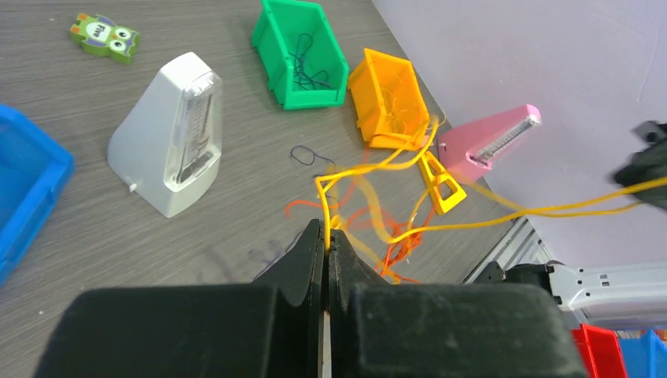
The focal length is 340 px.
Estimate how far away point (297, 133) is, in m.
0.57
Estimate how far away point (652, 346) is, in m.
0.68
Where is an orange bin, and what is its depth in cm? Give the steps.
Pixel: (369, 82)
Endpoints: (376, 51), (399, 147)
Size in pixels = sqrt((399 - 376)^2 + (147 - 51)^2) = 99 px
Physical size ≈ 18.8 cm
Distance from the camera = focal length * physical size / size in pixels = 340 * 18.8 / 99 = 64.6 cm
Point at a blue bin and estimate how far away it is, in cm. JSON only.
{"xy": [35, 161], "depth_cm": 33.6}
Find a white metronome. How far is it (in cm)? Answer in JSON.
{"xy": [165, 145], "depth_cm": 32.6}
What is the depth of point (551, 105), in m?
0.71
